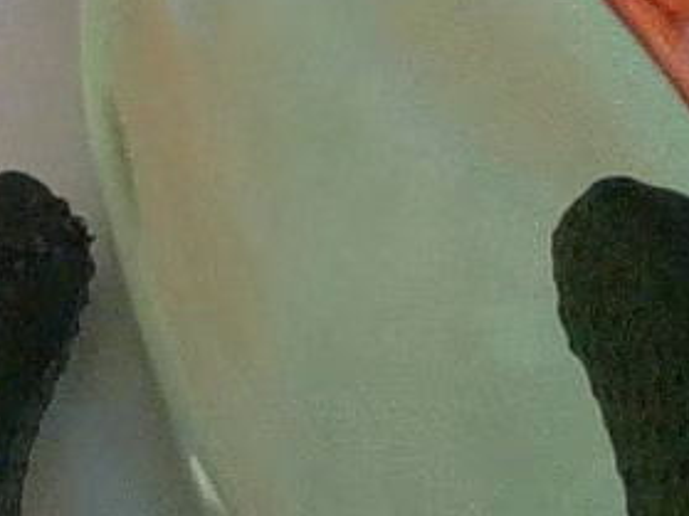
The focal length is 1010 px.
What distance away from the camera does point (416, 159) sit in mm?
184

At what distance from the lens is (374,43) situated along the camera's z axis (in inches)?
7.48

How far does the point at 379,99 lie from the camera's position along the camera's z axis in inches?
7.20

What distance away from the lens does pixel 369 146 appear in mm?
174

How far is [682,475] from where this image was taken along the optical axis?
0.082m

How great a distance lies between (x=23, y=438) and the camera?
0.262 ft

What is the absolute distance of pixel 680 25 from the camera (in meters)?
0.349
